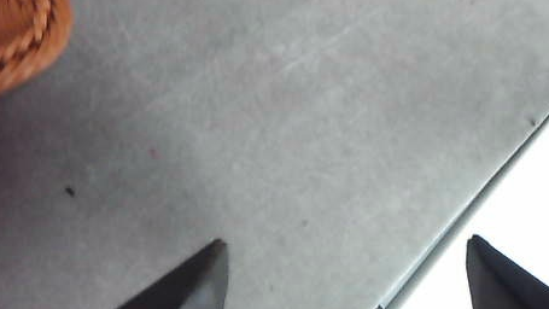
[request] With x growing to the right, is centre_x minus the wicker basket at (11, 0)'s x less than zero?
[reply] no
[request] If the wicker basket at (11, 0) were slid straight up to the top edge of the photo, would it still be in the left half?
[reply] yes
